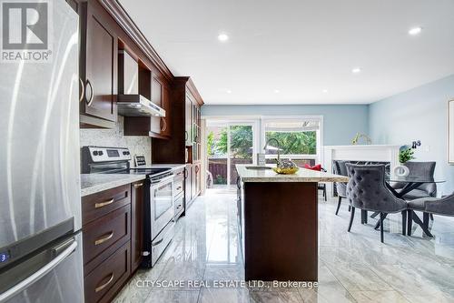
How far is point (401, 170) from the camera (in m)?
3.617
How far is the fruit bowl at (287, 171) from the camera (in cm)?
220.9
